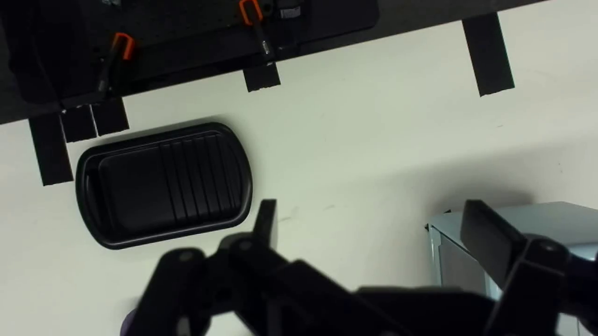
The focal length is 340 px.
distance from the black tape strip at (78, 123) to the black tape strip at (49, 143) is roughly 5.4 centimeters
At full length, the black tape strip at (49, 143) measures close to 10.7 centimeters.
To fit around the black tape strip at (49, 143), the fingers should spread 4.8 centimeters.
